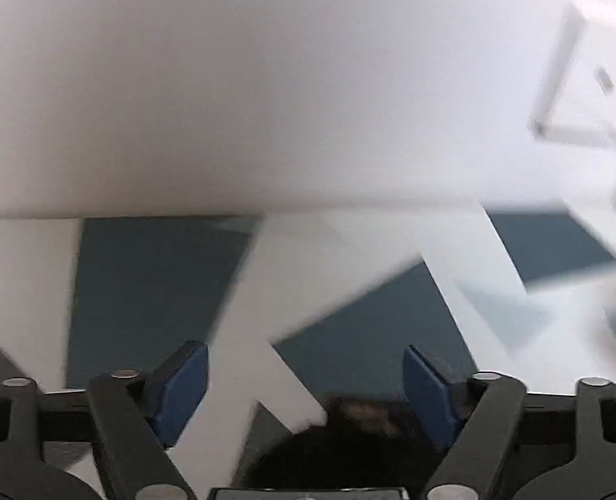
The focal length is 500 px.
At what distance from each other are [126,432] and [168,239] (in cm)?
20.3

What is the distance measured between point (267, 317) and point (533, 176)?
0.824 feet

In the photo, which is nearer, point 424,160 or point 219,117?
point 219,117

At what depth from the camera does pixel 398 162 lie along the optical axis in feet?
1.095

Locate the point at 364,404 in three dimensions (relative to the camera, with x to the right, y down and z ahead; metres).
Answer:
(0.023, 0.065, 0.204)

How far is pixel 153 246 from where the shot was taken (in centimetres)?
26.6

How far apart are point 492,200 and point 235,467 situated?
0.259 m

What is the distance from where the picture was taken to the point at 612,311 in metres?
0.285

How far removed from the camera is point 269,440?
0.198m

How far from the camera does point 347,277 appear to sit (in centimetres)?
27.3

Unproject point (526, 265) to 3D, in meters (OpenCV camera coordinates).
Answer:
(0.140, 0.010, 0.303)

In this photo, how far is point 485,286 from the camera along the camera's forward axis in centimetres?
28.3

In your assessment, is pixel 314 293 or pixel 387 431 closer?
pixel 387 431

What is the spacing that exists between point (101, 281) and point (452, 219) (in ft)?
0.720

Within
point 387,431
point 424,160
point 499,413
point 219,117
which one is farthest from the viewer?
point 424,160

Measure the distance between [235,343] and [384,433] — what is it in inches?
3.18

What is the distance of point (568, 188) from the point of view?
1.258 feet

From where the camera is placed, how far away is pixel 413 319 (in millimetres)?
258

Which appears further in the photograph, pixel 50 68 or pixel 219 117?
pixel 219 117

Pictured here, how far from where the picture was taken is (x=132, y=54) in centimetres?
24.6

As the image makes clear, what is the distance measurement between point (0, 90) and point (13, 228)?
8.1 cm

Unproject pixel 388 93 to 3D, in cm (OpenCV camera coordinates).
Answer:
(5.0, -9.5, 29.7)

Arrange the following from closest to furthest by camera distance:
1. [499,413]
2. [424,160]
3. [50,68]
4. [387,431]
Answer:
[499,413]
[387,431]
[50,68]
[424,160]
